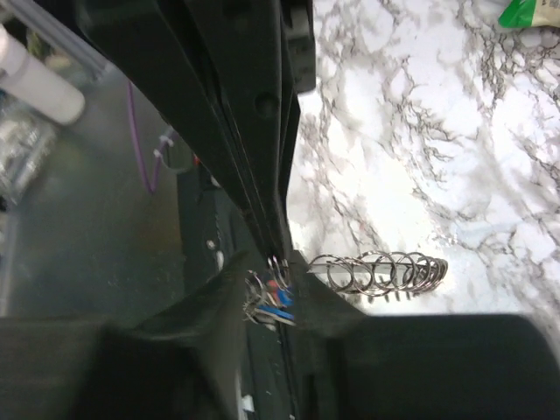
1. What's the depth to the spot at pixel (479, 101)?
42.7cm
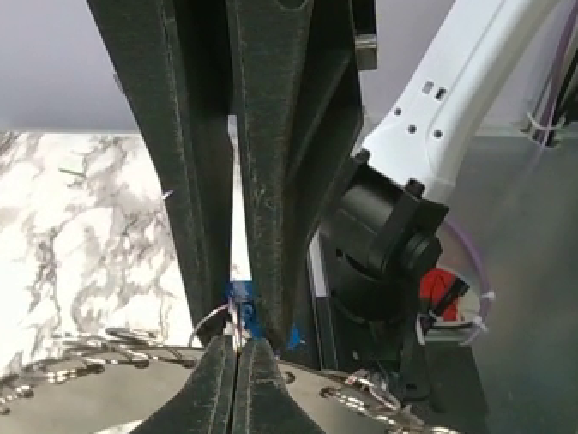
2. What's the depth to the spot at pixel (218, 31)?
16.9cm
